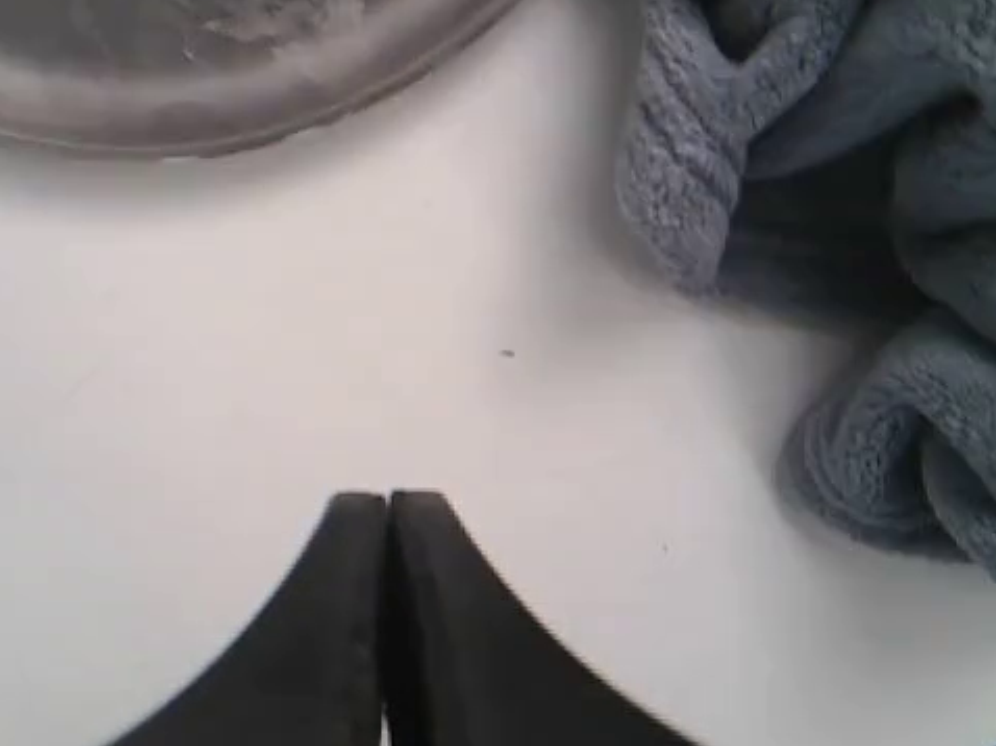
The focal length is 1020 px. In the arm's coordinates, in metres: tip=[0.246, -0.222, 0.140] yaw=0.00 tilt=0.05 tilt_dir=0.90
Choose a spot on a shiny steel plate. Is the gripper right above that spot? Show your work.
Shiny steel plate: pixel (128, 17)
Spot straight below the gripper: (363, 272)
Offset right in the picture ~ -0.058 m
Offset up in the picture ~ 0.063 m
Picture right, in the arm's axes = (cos(yaw), sin(yaw)) = (cos(0.00), sin(0.00)) = (1.000, 0.000)
Picture up, in the arm's axes = (-sin(yaw), cos(yaw)) = (0.000, 1.000)
Move = offset right * picture right + offset up * picture up = -0.058 * (1.000, 0.000) + 0.063 * (0.000, 1.000) = (-0.058, 0.063) m
New position = tip + move = (0.246, -0.222) + (-0.058, 0.063) = (0.188, -0.159) m
Length of the move = sqrt((-0.058)**2 + 0.063**2) = 0.086 m
Lined up (within 0.02 m)? 0.086 >= 0.02, so no
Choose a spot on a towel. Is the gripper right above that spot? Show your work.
Towel: pixel (836, 148)
Spot straight below the gripper: (363, 272)
Offset right in the picture ~ 0.103 m
Offset up in the picture ~ 0.037 m
Picture right, in the arm's axes = (cos(yaw), sin(yaw)) = (cos(0.00), sin(0.00)) = (1.000, 0.000)
Picture up, in the arm's axes = (-sin(yaw), cos(yaw)) = (0.000, 1.000)
Move = offset right * picture right + offset up * picture up = 0.103 * (1.000, 0.000) + 0.037 * (0.000, 1.000) = (0.103, 0.037) m
New position = tip + move = (0.246, -0.222) + (0.103, 0.037) = (0.349, -0.185) m
Length of the move = sqrt(0.103**2 + 0.037**2) = 0.109 m
Lined up (within 0.02 m)? 0.109 >= 0.02, so no
